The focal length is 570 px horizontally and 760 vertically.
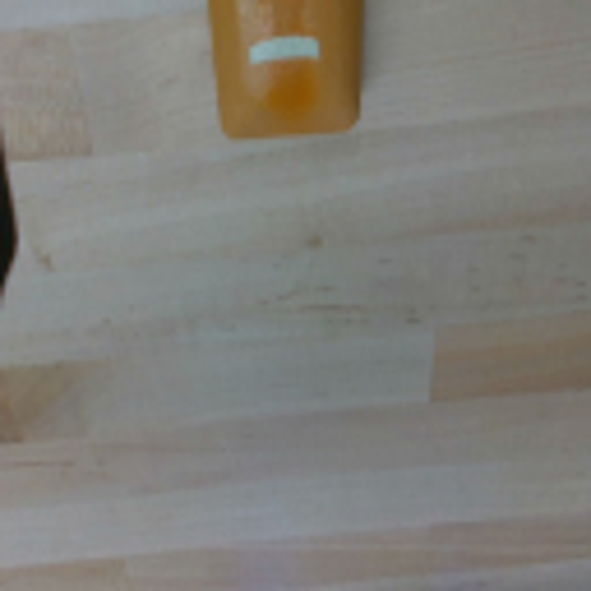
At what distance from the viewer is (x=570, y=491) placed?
30.9cm

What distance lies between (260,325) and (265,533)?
11.3cm

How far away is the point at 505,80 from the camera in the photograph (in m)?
0.202

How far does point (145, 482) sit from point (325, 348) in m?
0.113

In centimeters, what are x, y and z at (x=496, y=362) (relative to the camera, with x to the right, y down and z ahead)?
(9.2, 2.4, 26.4)

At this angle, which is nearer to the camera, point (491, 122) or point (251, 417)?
point (491, 122)

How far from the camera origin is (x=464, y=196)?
0.223 metres

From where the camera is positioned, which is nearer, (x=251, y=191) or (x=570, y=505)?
(x=251, y=191)

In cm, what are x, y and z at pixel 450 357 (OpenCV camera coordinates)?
(7.0, 2.2, 26.2)

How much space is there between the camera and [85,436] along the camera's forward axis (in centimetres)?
27.8

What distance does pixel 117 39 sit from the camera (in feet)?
0.626

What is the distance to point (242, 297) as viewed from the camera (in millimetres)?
242

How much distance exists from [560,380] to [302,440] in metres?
0.125

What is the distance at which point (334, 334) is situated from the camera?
0.831ft

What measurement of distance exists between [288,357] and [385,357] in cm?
4.4

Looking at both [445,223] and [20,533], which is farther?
[20,533]

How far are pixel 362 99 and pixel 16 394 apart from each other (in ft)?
0.607

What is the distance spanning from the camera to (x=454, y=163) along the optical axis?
21.6 centimetres

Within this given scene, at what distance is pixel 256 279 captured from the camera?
23.8cm

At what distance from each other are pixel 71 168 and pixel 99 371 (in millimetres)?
77

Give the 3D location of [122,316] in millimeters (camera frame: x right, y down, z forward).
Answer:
(-74, 7, 245)
